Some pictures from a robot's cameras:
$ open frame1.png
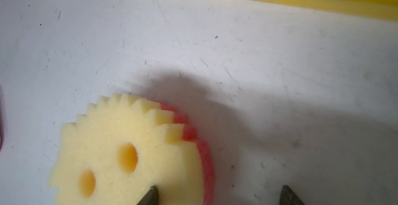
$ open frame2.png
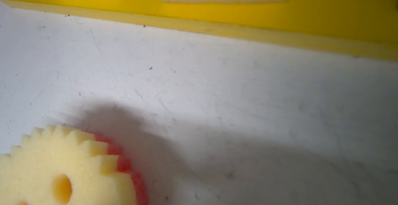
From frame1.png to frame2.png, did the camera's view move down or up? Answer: Up
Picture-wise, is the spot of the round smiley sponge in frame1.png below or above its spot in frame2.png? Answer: Above
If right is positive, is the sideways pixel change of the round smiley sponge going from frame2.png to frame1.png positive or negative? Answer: Positive
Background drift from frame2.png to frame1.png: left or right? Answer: Right
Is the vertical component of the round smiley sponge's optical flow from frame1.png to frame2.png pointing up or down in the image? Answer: Down
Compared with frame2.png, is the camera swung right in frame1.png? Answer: No
